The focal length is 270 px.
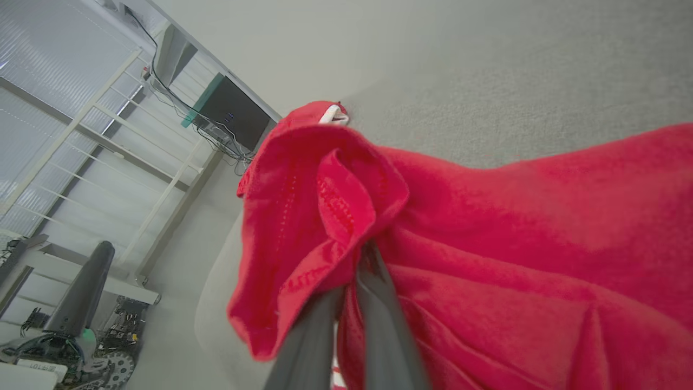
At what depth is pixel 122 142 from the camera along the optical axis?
2215mm

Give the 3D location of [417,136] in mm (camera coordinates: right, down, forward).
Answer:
(69, -78, 263)

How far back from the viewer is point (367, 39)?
704mm

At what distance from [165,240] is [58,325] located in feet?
8.484

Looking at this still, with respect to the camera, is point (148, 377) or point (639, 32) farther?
point (148, 377)

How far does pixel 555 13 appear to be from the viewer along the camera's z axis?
9.45 inches

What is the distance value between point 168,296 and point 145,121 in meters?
1.615

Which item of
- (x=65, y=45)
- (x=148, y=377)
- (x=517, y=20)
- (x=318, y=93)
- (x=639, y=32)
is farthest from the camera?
(x=65, y=45)

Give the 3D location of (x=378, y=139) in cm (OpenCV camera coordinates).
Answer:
(3.6, -8.9, 30.9)

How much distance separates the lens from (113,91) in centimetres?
216.2

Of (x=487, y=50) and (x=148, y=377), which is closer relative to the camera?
(x=487, y=50)

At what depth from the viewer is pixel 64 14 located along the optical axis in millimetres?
1910

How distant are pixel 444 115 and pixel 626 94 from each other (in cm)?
12.9

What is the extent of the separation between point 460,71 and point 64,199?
2.832m

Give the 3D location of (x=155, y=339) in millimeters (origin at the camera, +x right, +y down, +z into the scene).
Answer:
(-1116, 717, 1519)

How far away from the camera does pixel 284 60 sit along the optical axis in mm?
869

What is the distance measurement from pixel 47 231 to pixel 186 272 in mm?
1173

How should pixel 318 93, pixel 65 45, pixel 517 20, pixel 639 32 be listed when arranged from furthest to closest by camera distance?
pixel 65 45, pixel 318 93, pixel 517 20, pixel 639 32

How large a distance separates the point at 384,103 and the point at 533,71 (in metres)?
0.177

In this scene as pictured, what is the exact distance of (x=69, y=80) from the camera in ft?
6.451

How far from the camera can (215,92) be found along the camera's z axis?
1.931m

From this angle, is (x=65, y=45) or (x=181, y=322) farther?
(x=65, y=45)

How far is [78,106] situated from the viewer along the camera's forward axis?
2.014m
